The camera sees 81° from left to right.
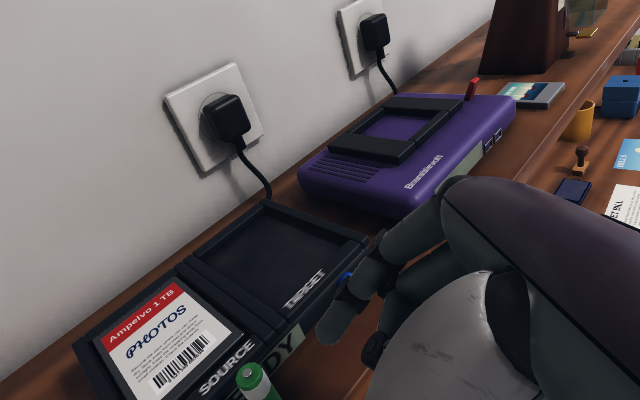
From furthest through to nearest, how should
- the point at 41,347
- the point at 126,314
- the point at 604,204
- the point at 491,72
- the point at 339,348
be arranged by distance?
the point at 604,204, the point at 491,72, the point at 41,347, the point at 126,314, the point at 339,348

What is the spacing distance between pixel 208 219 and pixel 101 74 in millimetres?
171

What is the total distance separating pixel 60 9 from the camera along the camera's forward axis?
11.24 inches

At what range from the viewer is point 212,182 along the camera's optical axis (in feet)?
1.334

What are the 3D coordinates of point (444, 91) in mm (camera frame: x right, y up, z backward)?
(176, 153, -532)

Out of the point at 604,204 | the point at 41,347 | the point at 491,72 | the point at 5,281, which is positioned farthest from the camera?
the point at 604,204

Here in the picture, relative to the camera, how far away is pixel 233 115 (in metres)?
0.369

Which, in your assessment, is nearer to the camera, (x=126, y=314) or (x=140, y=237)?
(x=126, y=314)

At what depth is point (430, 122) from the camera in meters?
0.368

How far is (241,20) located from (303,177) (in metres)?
0.174

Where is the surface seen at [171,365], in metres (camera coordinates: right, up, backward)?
(-0.090, -0.100, -0.227)

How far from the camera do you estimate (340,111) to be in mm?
519

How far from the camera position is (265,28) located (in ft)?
1.346

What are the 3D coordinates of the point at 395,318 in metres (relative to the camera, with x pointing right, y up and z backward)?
(0.031, -0.049, -0.155)

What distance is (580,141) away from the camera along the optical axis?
1.042 meters

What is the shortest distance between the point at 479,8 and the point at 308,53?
0.453 meters

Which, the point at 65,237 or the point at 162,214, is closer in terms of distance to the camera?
the point at 65,237

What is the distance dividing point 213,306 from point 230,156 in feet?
0.599

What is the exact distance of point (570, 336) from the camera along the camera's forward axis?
6.1 cm

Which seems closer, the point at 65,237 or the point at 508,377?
the point at 508,377

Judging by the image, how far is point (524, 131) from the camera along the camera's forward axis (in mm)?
391

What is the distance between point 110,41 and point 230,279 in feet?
0.723

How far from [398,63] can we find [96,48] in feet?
1.382
